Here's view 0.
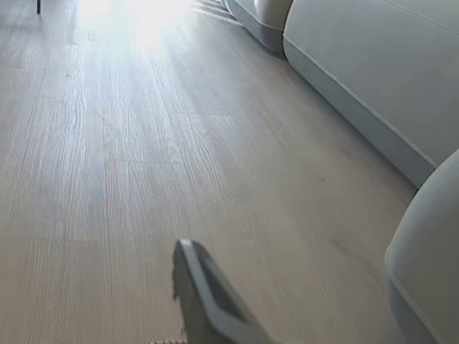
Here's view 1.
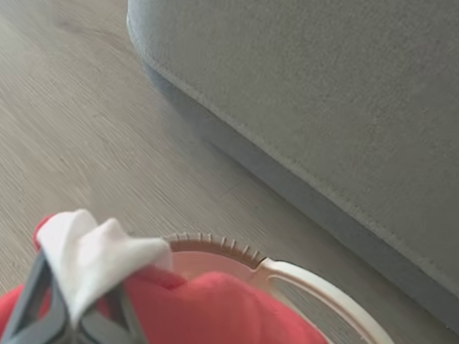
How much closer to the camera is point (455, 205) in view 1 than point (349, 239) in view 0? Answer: 25.5 inches
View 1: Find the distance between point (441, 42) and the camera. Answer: 12.5 inches
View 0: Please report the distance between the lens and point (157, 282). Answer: 30.8 inches
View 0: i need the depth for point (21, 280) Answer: 28.2 inches
